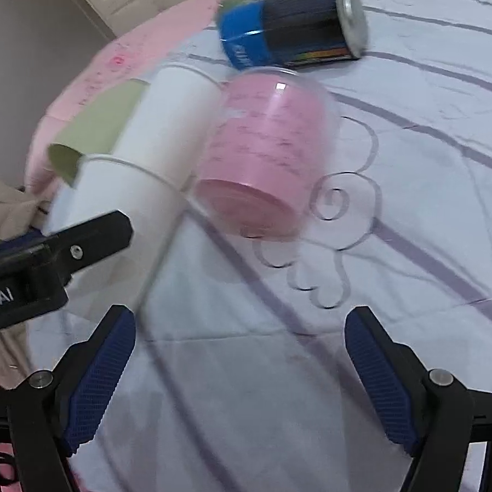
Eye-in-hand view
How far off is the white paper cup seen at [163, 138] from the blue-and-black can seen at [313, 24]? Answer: 5.2 inches.
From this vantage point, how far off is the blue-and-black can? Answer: 8.1 inches.
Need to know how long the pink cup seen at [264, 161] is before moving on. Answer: 3.4 inches.
